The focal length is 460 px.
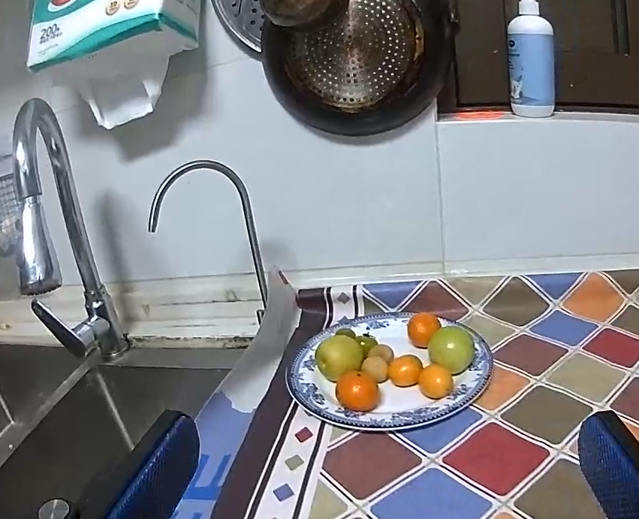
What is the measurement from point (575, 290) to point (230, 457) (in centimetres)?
46.3

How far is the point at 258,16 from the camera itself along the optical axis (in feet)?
1.726

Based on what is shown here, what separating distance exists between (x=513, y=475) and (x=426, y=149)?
0.392 meters

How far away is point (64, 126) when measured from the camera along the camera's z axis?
0.642 meters

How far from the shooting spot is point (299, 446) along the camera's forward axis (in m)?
0.394

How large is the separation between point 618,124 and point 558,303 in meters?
0.252

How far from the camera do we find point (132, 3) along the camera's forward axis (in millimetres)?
438

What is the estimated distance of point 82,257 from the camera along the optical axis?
0.595m

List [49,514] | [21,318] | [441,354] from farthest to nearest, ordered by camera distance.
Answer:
[21,318], [441,354], [49,514]

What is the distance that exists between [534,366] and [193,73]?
55.7cm

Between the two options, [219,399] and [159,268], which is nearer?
[219,399]

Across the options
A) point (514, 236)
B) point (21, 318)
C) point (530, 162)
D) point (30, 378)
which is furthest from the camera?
point (21, 318)

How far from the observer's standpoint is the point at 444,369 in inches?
16.64

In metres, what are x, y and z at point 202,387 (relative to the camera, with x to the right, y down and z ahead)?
(-0.149, 0.156, 0.546)

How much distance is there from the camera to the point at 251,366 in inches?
19.70

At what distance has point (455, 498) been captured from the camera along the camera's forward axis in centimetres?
30.4

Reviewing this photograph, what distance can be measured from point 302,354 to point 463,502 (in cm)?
26.8

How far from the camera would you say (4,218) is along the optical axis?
0.708m

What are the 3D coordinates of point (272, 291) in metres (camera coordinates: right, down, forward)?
(-0.058, 0.038, 0.561)

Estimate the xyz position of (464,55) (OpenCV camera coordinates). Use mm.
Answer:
(187, -279, 561)

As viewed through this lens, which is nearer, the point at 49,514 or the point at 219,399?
the point at 49,514

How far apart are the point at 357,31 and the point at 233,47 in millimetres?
174

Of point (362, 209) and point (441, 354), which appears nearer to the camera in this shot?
point (441, 354)
